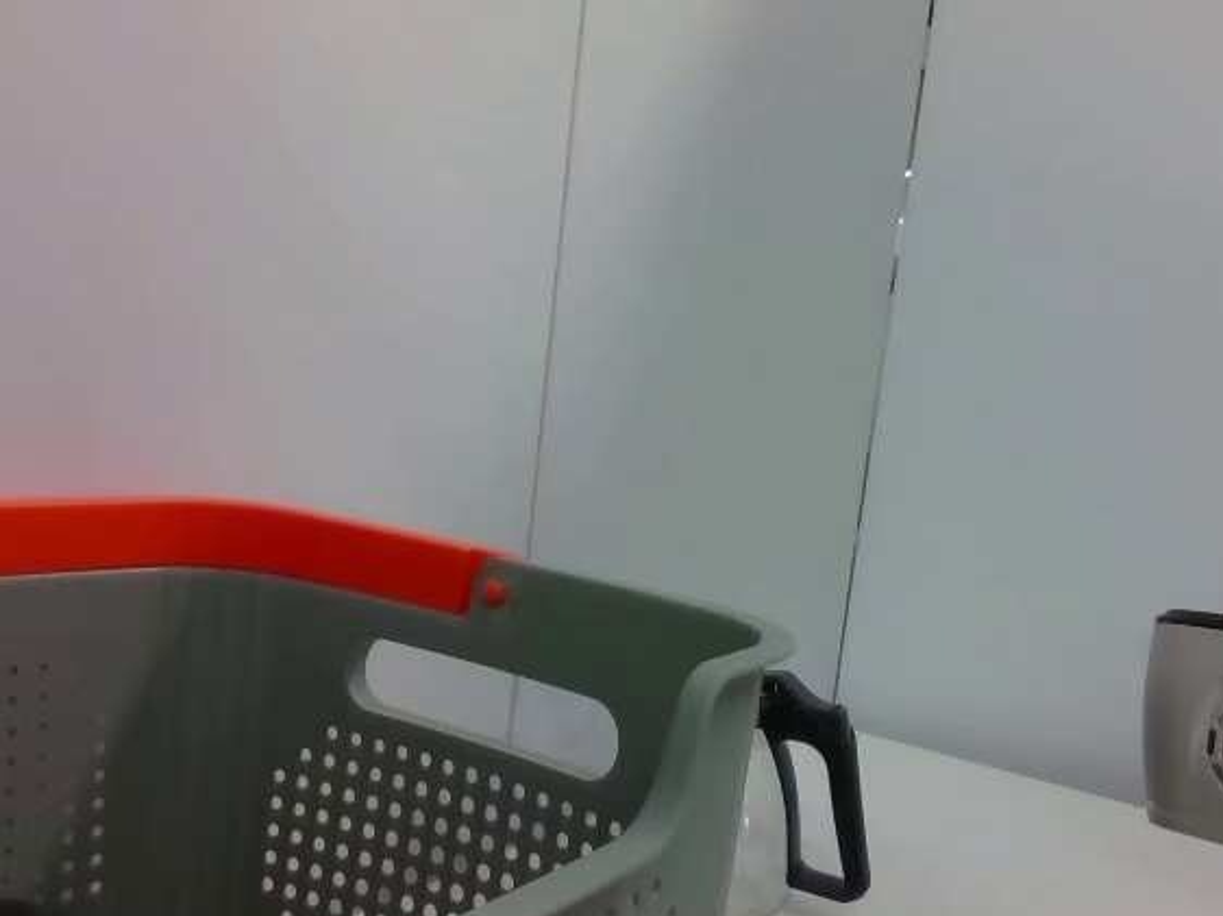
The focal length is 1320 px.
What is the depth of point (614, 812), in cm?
41.0
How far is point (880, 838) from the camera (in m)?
0.770
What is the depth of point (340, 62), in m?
0.520
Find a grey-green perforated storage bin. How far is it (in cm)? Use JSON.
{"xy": [320, 864], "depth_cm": 46.4}
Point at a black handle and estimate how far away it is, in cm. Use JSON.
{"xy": [791, 712], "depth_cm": 61.4}
